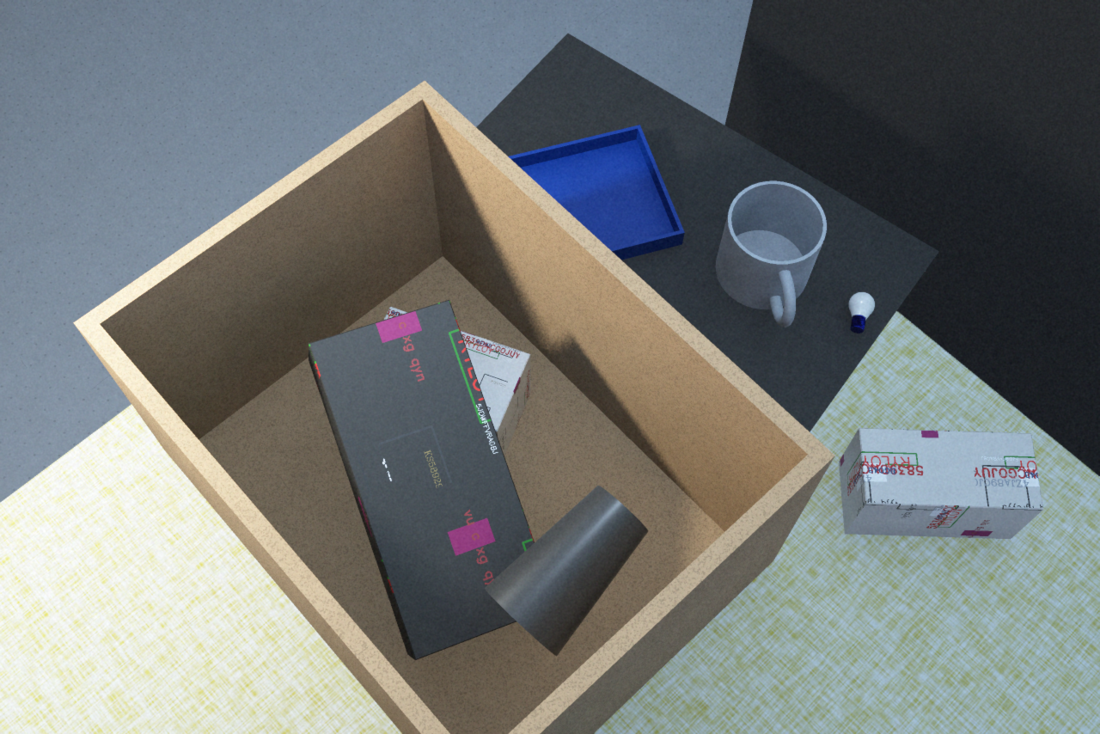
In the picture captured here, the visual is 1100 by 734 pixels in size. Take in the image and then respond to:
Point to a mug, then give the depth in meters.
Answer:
(772, 235), 1.089 meters

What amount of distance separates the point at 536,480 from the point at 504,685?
166 mm

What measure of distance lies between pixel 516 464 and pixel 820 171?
27.73 inches

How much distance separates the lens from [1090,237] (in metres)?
1.229

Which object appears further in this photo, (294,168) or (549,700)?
(294,168)

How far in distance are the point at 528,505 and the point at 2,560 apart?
0.414 metres

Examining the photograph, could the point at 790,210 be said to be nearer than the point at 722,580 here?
No

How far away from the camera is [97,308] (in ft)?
2.633

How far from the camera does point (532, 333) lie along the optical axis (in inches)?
40.21

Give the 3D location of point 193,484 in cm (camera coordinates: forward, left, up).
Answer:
(96.6, 28.3, -9.3)

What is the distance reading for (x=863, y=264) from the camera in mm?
1082

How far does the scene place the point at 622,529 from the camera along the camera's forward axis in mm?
816

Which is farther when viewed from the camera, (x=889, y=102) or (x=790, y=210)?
(x=889, y=102)

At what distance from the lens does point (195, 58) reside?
1.992 meters

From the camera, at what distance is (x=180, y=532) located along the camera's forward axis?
96.5 centimetres

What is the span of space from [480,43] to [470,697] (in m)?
1.356

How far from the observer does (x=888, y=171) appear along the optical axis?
1403 millimetres

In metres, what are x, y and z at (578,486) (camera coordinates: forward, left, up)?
(0.982, -0.023, -0.096)
